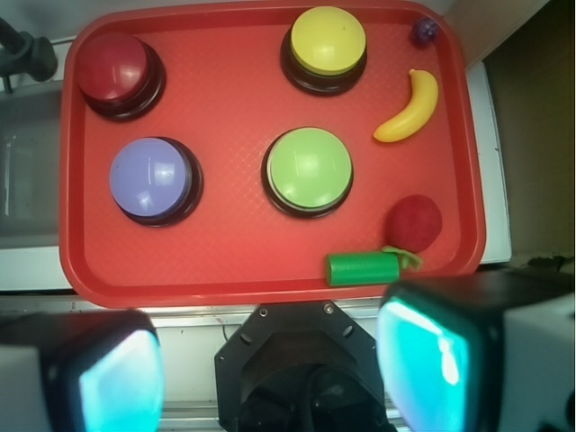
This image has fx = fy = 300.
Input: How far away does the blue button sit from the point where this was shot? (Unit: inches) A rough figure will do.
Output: 10 inches
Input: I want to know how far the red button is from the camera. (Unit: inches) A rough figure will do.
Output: 11 inches
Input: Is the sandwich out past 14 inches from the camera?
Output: not in the image
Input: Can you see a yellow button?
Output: yes
